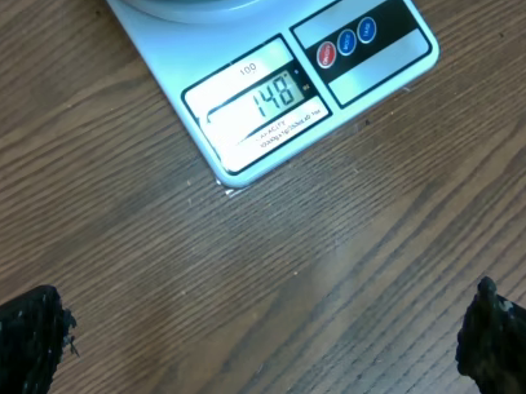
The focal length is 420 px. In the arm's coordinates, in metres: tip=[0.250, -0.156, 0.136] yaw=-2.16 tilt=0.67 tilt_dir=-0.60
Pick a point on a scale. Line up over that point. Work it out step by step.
Scale: at (274, 60)
Going straight down, the gripper lands at: (267, 276)
Offset right in the picture ~ 0.002 m
Offset up in the picture ~ 0.120 m
Picture right, in the arm's axes = (cos(yaw), sin(yaw)) = (cos(-2.16), sin(-2.16)) = (-0.556, -0.831)
Picture up, in the arm's axes = (-sin(yaw), cos(yaw)) = (0.831, -0.556)
Move = offset right * picture right + offset up * picture up = 0.002 * (-0.556, -0.831) + 0.120 * (0.831, -0.556) = (0.099, -0.068) m
Goal = tip + move = (0.250, -0.156) + (0.099, -0.068) = (0.349, -0.224) m
Distance to move = sqrt(0.099**2 + (-0.068)**2) = 0.120 m
Lined up before the move (within 0.02 m)? 0.120 >= 0.02, so no
